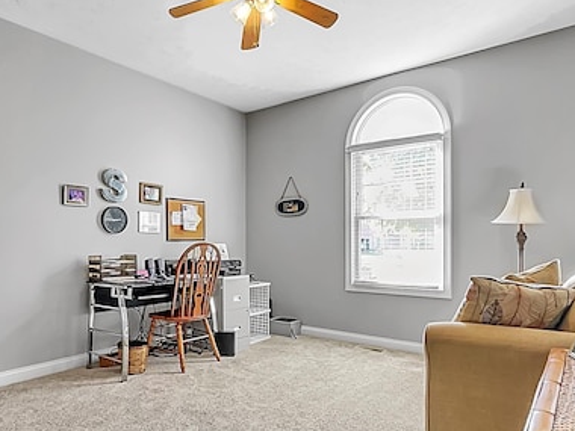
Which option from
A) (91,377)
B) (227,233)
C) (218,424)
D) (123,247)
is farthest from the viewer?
(227,233)

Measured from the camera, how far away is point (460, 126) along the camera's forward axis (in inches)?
167

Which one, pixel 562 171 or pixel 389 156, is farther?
pixel 389 156

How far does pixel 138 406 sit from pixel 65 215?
64.9 inches

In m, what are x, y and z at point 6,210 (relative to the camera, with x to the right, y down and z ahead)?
(-2.03, -0.03, 3.27)

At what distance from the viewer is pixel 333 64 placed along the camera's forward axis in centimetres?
425

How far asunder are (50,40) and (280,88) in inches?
87.3

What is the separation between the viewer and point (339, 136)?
196 inches

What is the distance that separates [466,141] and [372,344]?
2.05m

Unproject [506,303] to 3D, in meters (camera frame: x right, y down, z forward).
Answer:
(0.98, 0.39, 2.25)

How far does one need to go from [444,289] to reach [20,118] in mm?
3726

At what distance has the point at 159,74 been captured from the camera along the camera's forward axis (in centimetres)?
441

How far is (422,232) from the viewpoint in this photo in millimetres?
4538

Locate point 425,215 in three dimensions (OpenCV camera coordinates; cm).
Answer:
(126, 0, 450)

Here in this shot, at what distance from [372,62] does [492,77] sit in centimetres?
98

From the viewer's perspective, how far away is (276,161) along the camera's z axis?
542 cm

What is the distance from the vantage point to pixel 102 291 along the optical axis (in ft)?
12.1

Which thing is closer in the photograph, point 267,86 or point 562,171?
point 562,171

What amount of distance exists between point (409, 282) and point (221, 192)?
220 centimetres

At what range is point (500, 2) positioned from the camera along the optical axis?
10.6ft

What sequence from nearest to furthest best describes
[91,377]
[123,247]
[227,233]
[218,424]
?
[218,424], [91,377], [123,247], [227,233]

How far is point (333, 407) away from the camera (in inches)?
118

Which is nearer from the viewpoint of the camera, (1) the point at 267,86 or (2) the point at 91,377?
(2) the point at 91,377
